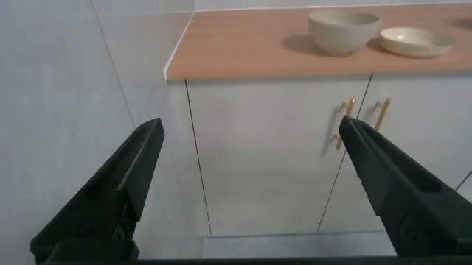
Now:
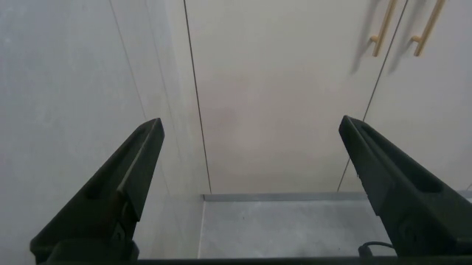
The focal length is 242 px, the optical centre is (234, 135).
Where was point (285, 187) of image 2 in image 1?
[274, 229]
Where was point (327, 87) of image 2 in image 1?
[303, 165]
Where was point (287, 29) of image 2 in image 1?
[268, 132]
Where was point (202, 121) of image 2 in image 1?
[204, 189]
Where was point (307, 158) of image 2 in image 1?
[291, 209]
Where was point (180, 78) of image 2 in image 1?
[186, 164]
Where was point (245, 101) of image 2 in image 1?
[239, 175]
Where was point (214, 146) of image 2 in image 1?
[215, 204]
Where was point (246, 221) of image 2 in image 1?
[243, 255]
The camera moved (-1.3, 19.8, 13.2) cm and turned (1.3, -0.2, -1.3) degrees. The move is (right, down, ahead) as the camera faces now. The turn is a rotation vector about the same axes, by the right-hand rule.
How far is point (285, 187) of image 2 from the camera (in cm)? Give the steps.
Same point in image 1: (274, 229)
Lens distortion: small
Corrected for the turn = (274, 229) rotated by (-1.3, 0.2, 1.3) degrees = (273, 236)
Disparity in y = 236 - 187 = 49 px
Pixels from centre = 236 - 135 = 101 px
Depth = (focal length × move down - pixels from centre × move ahead) / disparity = (242 × 19.8 - 101 × 13.2) / 49 = (4791.6 - 1333.2) / 49 = 3458.4 / 49 = 70.6 cm
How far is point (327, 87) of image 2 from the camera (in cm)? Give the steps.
Same point in image 1: (303, 165)
Lens distortion: small
Corrected for the turn = (303, 165) rotated by (-1.3, 0.2, 1.3) degrees = (303, 172)
Disparity in y = 172 - 87 = 85 px
Pixels from centre = 172 - 135 = 37 px
Depth = (focal length × move down - pixels from centre × move ahead) / disparity = (242 × 19.8 - 37 × 13.2) / 85 = (4791.6 - 488.4) / 85 = 4303.2 / 85 = 50.6 cm
